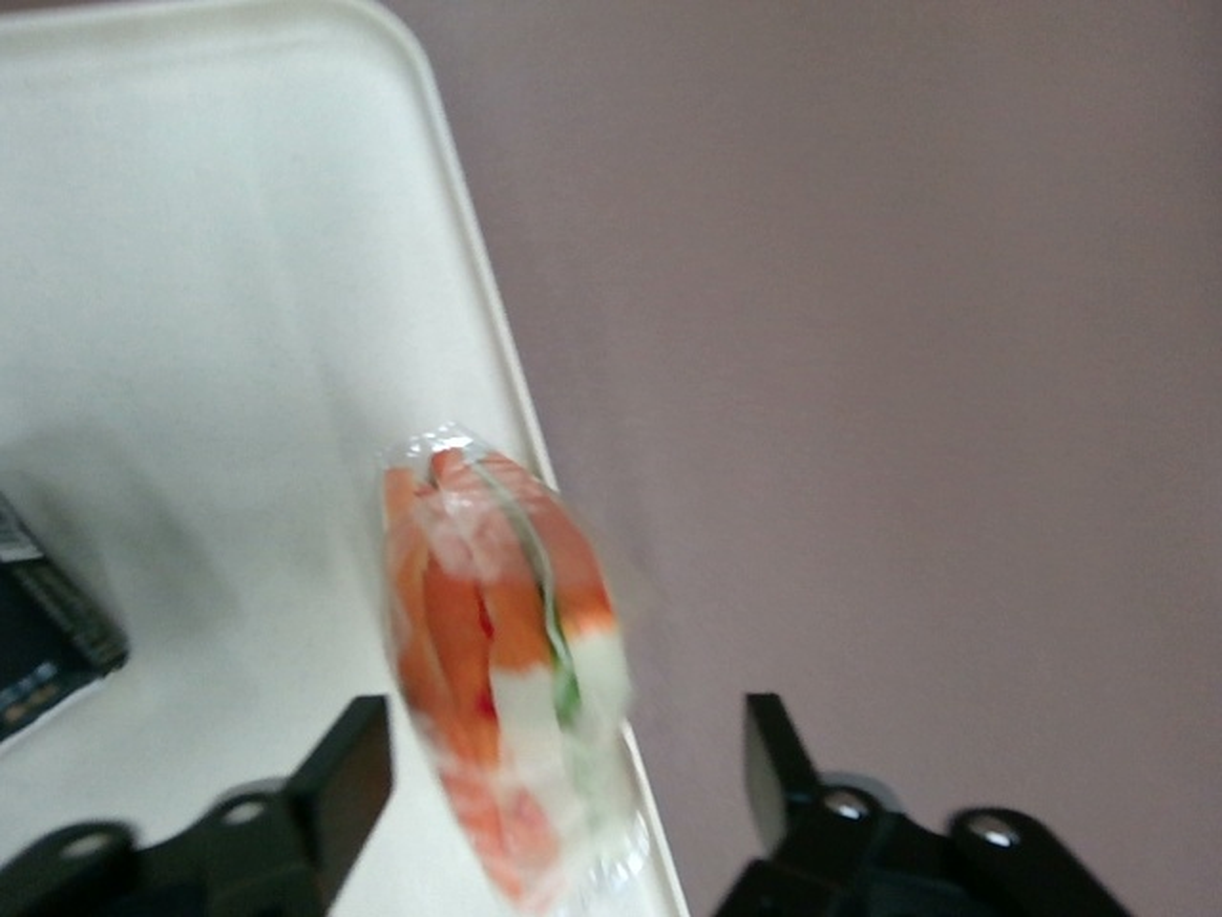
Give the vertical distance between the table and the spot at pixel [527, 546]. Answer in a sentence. Its height is 8.8 centimeters.
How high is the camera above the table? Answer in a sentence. The camera is at 25.6 centimeters.
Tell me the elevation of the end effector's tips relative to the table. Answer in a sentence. The drop is 10.1 centimeters.
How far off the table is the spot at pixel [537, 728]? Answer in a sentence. It's 9.1 centimeters up.
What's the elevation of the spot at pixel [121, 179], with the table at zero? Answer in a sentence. It's 0.0 centimeters up.
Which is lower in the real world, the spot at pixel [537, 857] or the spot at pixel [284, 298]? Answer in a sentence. The spot at pixel [284, 298] is lower.
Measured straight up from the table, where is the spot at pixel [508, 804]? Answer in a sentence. It's 8.1 centimeters up.
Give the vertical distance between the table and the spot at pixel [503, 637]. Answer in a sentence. It's 9.5 centimeters up.
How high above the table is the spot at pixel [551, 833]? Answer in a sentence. It's 7.5 centimeters up.
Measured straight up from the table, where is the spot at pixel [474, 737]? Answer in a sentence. Its height is 8.9 centimeters.
